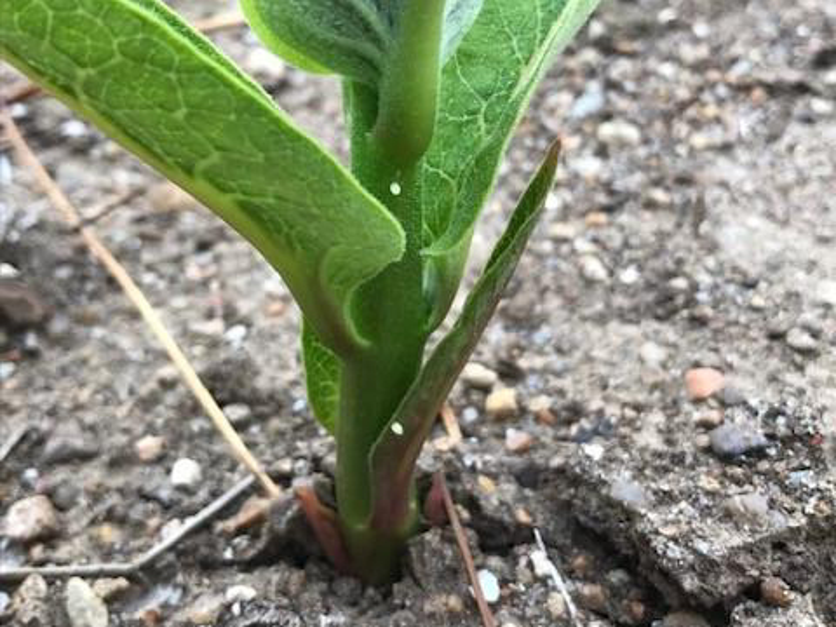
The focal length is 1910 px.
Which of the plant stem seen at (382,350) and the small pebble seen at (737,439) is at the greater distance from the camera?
small pebble
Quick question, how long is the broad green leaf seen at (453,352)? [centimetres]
4
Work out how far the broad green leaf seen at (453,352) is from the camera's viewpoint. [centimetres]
18
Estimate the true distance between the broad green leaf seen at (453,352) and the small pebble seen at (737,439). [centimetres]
5
